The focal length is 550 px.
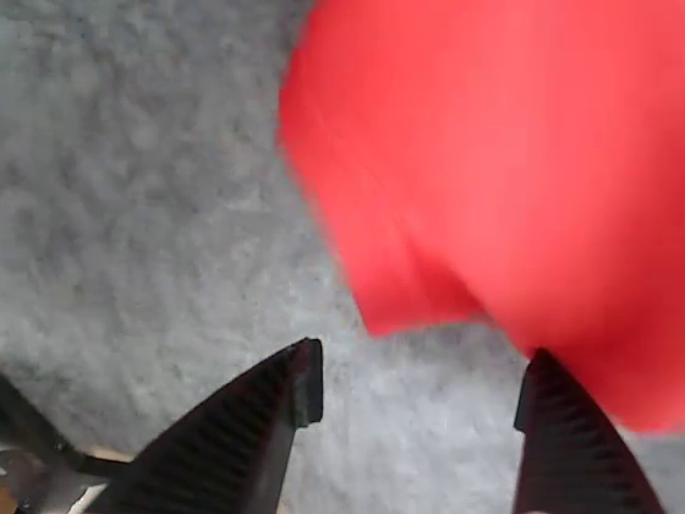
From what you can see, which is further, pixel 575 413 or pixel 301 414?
pixel 301 414

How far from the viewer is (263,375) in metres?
0.12

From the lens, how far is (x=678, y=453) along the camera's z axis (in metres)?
0.16

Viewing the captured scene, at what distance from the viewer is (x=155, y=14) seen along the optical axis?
11.0 cm

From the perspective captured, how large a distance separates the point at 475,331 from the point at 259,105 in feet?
0.25

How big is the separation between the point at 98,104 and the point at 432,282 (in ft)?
0.27

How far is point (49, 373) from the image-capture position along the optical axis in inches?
6.58

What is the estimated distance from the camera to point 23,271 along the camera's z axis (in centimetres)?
14.7

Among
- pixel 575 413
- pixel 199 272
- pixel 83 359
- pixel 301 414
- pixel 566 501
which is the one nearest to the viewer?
pixel 566 501

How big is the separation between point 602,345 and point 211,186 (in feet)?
0.32

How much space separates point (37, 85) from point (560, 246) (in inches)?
4.59

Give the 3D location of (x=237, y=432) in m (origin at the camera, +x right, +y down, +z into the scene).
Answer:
(-0.019, 0.031, 0.098)

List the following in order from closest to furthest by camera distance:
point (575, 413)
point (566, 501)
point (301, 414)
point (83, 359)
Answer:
point (566, 501) < point (575, 413) < point (301, 414) < point (83, 359)

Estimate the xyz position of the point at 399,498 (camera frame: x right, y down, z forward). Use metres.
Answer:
(0.019, 0.081, 0.183)

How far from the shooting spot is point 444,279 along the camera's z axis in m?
0.13

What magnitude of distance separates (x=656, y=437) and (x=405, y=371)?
0.251 ft

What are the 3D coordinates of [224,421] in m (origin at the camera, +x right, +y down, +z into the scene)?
(-0.021, 0.030, 0.100)

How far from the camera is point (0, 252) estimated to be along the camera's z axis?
5.68 inches

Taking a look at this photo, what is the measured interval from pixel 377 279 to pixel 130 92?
68 mm

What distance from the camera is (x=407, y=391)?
156 mm

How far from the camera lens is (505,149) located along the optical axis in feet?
0.36

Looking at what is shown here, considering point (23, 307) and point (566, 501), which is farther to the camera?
point (23, 307)

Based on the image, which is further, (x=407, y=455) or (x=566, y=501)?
(x=407, y=455)
